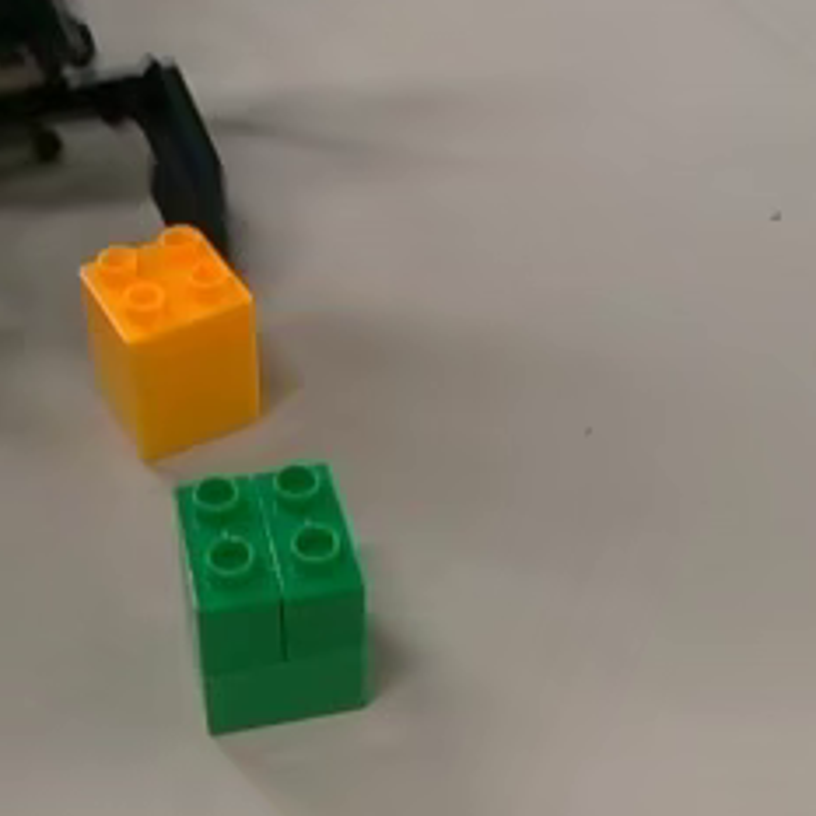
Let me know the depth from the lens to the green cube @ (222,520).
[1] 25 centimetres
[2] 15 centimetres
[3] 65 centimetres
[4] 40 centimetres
1
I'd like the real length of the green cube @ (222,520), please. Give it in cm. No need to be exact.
3 centimetres
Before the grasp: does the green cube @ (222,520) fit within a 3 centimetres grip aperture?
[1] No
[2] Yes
2
